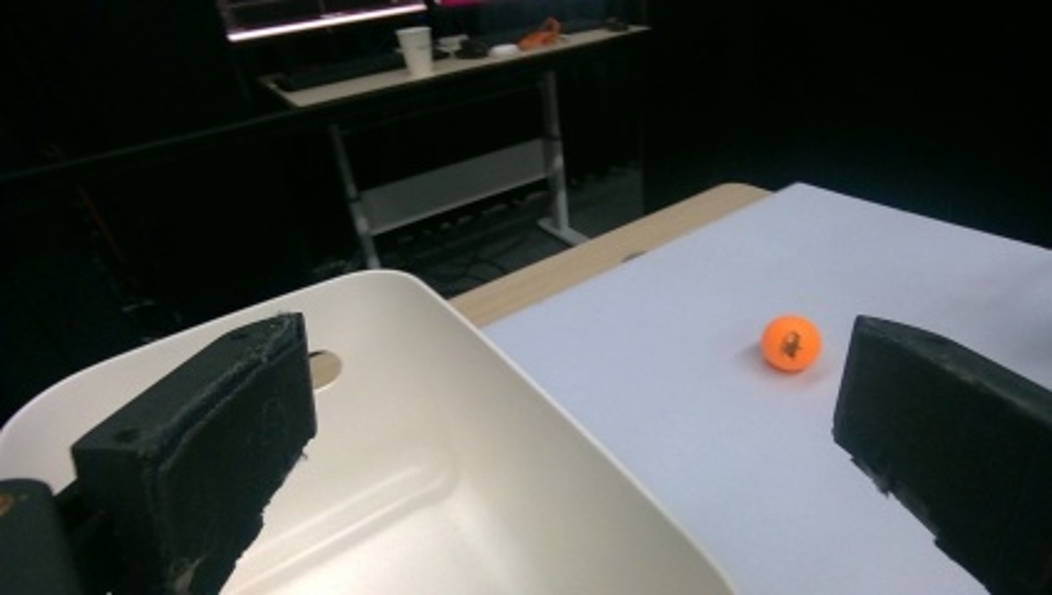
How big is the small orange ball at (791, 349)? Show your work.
Real size ≈ 3.9 cm
Edges: (791, 316), (791, 370)
Size in pixels = 370 - 316 = 54 px
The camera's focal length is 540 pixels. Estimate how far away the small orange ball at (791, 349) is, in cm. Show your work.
Depth = focal length · real size / size in pixels = 540 · 3.9 / 54 = 39.0 cm
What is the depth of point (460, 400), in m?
0.29
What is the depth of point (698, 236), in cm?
59.3
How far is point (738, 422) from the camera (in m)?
0.37
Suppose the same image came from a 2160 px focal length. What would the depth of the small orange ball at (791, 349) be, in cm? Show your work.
Depth = focal length · real size / size in pixels = 2160 · 3.9 / 54 = 156.0 cm
